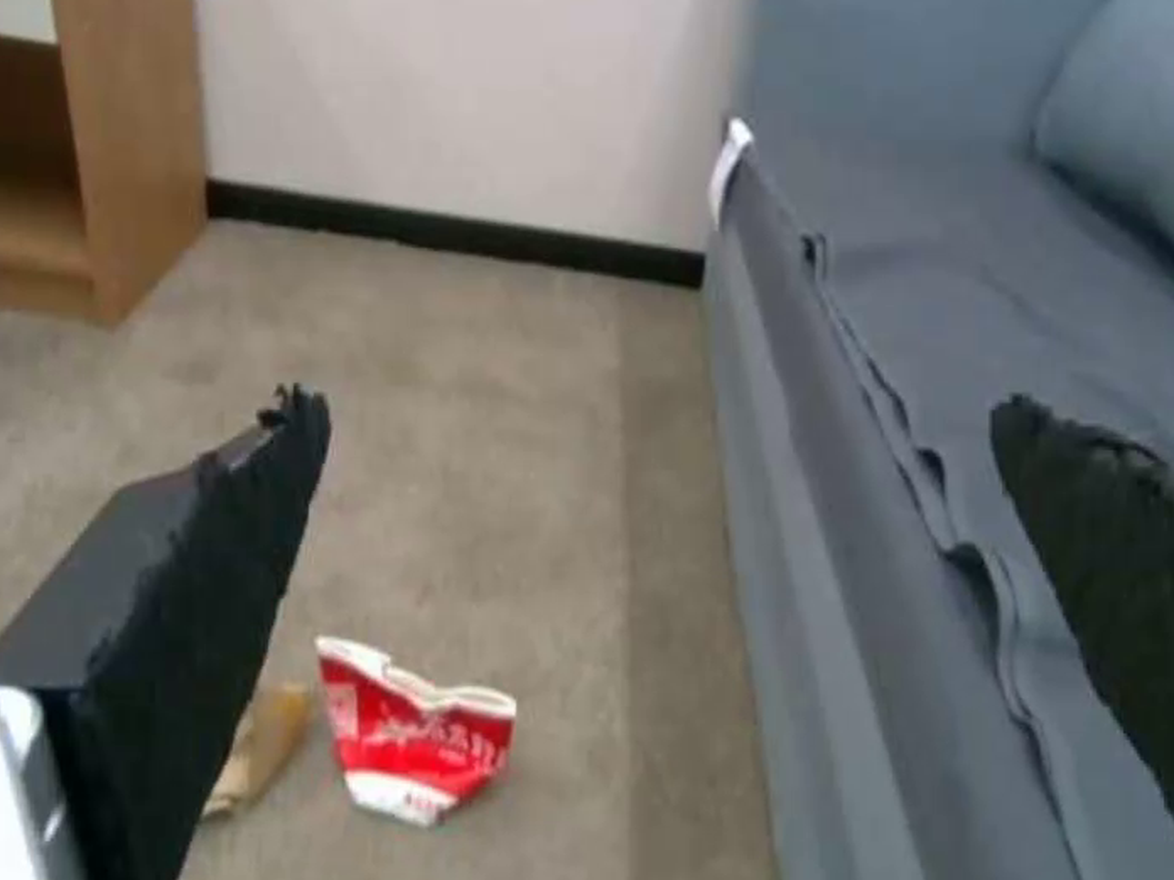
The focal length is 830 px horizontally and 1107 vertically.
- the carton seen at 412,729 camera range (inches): 26.3
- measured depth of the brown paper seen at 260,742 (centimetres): 65.7
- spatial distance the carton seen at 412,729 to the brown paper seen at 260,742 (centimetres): 12.0
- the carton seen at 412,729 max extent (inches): 5.8
